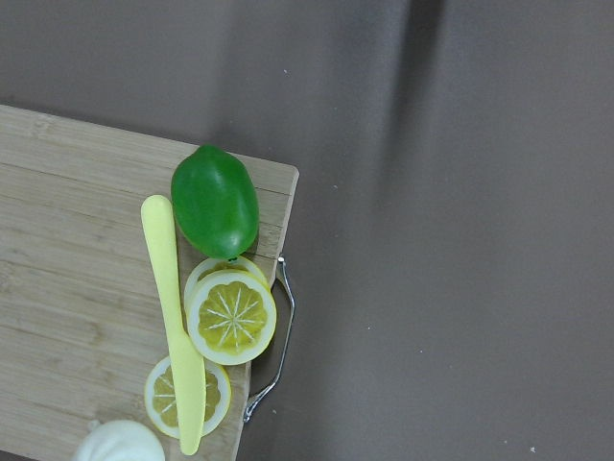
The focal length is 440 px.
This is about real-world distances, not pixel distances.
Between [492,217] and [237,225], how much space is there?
176mm

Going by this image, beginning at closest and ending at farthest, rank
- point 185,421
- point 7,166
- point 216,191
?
point 216,191
point 185,421
point 7,166

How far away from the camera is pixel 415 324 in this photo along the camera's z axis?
0.309m

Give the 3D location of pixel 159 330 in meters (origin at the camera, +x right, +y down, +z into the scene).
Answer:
(-0.102, 0.070, 0.306)

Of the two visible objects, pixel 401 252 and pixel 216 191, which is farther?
pixel 401 252

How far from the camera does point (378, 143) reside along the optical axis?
1.037ft

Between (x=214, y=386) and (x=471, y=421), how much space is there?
6.96 inches

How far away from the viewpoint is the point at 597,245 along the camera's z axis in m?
0.303

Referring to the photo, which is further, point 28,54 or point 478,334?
point 28,54

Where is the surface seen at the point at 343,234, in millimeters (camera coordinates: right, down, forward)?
(25, 4, 315)

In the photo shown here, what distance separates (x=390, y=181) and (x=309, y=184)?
0.058 m

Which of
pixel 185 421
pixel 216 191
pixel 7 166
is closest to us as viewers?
pixel 216 191

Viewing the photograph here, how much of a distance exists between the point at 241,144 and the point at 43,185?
0.144 meters

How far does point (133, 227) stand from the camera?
311 millimetres

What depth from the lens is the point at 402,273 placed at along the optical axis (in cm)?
31.1

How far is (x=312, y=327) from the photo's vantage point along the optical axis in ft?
1.029

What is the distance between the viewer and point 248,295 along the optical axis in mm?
286

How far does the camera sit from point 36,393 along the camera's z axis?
0.312 metres

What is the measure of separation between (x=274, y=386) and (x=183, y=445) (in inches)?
2.79

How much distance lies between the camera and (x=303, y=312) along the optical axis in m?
0.314

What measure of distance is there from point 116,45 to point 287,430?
0.308m

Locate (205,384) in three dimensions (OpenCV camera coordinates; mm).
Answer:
(-68, 104, 297)

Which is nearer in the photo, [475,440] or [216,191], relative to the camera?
[216,191]
